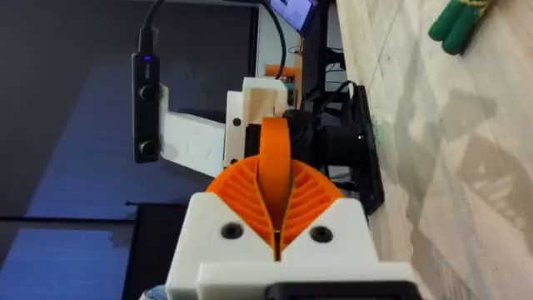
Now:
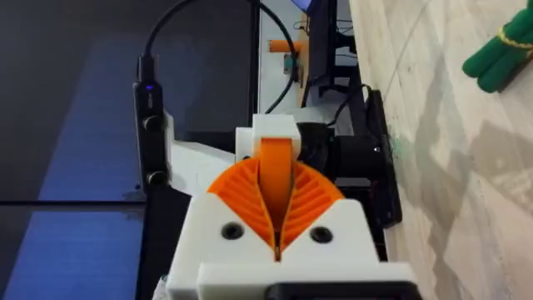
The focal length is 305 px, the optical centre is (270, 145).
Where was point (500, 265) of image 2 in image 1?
[468, 214]
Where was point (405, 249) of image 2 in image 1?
[388, 229]
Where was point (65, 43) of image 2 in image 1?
[68, 62]
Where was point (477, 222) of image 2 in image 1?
[448, 181]
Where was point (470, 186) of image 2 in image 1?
[442, 151]
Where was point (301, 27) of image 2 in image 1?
[295, 52]
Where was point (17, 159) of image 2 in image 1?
[8, 173]
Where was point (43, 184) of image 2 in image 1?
[33, 200]
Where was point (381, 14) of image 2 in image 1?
[365, 17]
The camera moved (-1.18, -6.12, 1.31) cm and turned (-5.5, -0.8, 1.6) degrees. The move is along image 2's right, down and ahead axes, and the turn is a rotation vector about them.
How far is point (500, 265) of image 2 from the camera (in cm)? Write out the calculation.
Same point in image 1: (468, 214)
Lens distortion: small
With the camera's turn undone = (468, 214) rotated by (5.5, 0.8, -1.6) degrees = (472, 179)
Shift in y = 179 - 265 = -86 px
Pixels from centre = 179 - 145 = 34 px
Depth = (focal length * move down - pixels from centre * move ahead) / shift = (305 * (-6.12) - 34 * 1.31) / (-86) = (-1866.6 - 44.54) / (-86) = -1911.14 / (-86) = 22.2 cm
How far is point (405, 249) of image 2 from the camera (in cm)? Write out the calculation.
Same point in image 1: (388, 229)
Lens distortion: small
With the camera's turn undone = (388, 229) rotated by (5.5, 0.8, -1.6) degrees = (392, 195)
Shift in y = 195 - 249 = -54 px
Pixels from centre = 195 - 145 = 50 px
Depth = (focal length * move down - pixels from centre * move ahead) / shift = (305 * (-6.12) - 50 * 1.31) / (-54) = (-1866.6 - 65.5) / (-54) = -1932.1 / (-54) = 35.8 cm
